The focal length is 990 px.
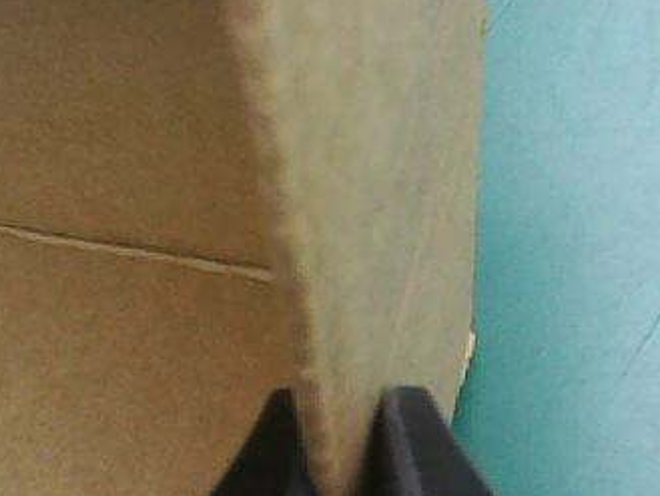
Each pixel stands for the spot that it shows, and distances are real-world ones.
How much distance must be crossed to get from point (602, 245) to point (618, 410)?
3.9cm

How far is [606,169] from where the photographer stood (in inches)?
9.59

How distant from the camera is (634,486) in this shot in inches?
8.69

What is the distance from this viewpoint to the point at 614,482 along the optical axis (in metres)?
0.22

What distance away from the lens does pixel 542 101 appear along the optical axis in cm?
25.4

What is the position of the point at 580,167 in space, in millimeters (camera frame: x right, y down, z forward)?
(62, -20, 246)

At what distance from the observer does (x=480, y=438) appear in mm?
232

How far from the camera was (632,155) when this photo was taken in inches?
9.57

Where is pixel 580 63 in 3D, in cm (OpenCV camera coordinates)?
(6.5, -4.8, 25.4)

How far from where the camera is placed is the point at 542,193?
246 millimetres

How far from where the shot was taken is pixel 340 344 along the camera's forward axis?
3.61 inches

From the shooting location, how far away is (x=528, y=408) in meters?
0.23

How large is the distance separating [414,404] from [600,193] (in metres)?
0.14

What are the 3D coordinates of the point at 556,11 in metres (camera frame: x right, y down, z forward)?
(0.060, -0.063, 0.261)

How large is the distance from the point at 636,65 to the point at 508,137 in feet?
0.12

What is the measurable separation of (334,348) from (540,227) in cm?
16.3
